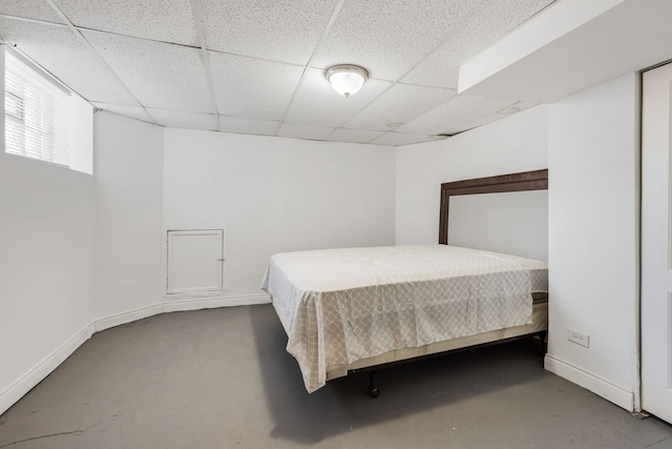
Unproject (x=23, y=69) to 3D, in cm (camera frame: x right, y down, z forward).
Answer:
(-228, -113, 213)

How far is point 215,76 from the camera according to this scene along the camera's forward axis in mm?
2275

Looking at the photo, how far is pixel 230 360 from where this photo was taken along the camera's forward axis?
2480 millimetres

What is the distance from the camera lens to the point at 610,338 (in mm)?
1950

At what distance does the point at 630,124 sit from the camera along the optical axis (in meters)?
1.83

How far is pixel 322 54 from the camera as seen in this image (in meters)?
1.96

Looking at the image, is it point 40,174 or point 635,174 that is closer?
point 635,174

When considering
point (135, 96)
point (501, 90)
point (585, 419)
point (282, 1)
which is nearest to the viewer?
point (282, 1)

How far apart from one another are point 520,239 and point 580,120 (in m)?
1.26

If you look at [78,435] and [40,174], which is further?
[40,174]

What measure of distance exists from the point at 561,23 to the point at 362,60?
43.8 inches

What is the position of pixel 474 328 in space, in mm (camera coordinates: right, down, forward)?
(1035, 779, 2186)

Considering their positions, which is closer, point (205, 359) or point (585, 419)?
point (585, 419)

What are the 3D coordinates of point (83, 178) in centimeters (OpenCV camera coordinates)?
(-239, -44, 276)

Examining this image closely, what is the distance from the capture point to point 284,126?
3.63 m

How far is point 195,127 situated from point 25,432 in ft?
10.3

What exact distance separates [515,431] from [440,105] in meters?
2.69

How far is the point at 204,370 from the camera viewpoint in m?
2.31

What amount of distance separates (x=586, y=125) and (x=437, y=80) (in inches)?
43.5

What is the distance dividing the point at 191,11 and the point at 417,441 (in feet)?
8.52

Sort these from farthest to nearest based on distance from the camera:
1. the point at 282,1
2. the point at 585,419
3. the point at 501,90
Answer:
the point at 501,90 → the point at 585,419 → the point at 282,1

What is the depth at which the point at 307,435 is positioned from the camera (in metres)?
1.64

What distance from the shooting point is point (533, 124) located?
2943mm
